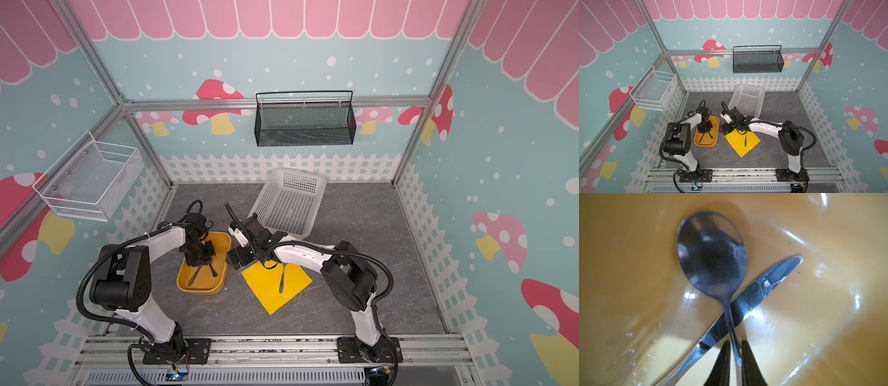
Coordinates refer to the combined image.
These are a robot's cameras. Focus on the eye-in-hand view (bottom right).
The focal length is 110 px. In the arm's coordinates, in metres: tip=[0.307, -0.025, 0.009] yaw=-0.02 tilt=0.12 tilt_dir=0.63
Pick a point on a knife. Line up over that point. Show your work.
Knife: pixel (747, 300)
Where the gripper would land: (734, 348)
Offset right in the image: about 0.009 m
Offset up in the image: about 0.046 m
Image right, in the arm's axes = (cos(yaw), sin(yaw)) = (cos(-0.02), sin(-0.02)) = (1.000, -0.020)
Image up, in the arm's axes = (-sin(yaw), cos(yaw)) = (0.020, 1.000)
Move = offset right * image right + offset up * image up = 0.009 * (1.000, -0.020) + 0.046 * (0.020, 1.000) = (0.010, 0.046) m
Goal = tip + move = (0.307, -0.025) + (0.010, 0.046) = (0.317, 0.021) m
Distance to move = sqrt(0.010^2 + 0.046^2) = 0.047 m
Lined up already (within 0.02 m)? 0.047 >= 0.02, so no
